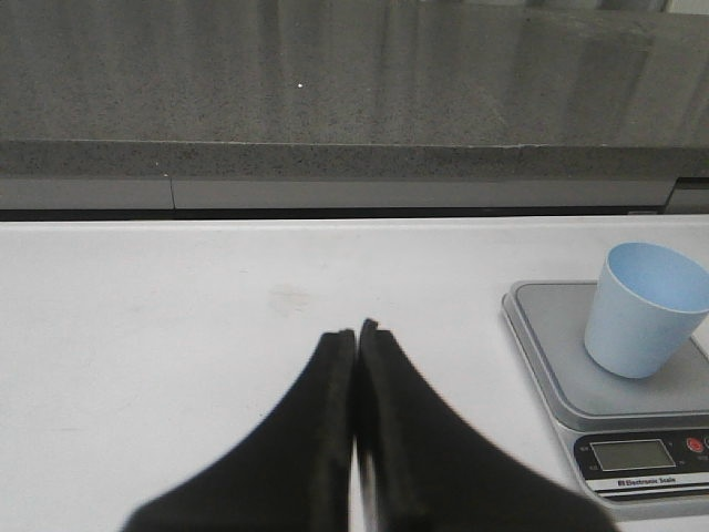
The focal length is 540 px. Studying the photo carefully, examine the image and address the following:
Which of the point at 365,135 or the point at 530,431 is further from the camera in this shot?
the point at 365,135

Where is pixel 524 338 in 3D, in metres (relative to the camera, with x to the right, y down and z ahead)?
(0.140, 0.080, 0.452)

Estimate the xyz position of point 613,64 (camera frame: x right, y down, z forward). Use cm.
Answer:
(38.6, -26.4, 82.0)

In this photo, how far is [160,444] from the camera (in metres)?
0.382

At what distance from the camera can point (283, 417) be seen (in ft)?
0.275

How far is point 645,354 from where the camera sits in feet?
1.279

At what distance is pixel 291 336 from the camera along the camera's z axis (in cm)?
47.1

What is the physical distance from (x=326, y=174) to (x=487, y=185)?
0.187 meters

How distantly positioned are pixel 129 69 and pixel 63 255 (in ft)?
0.875

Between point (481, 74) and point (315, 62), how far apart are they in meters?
0.227

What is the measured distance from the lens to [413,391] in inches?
3.59

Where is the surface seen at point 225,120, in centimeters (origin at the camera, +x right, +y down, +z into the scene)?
(-14.0, -13.0, 58.5)

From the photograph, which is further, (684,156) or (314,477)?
(684,156)

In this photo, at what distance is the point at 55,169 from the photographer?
21.19 inches

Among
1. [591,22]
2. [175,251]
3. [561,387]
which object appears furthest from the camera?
[591,22]

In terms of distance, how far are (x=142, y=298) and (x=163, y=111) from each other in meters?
0.214

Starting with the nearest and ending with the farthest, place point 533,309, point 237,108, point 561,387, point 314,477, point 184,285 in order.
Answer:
1. point 314,477
2. point 561,387
3. point 533,309
4. point 184,285
5. point 237,108

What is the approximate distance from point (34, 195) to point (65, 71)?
0.586ft

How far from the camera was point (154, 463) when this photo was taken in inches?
14.57

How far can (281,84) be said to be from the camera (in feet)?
2.209

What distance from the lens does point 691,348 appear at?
1.462 feet
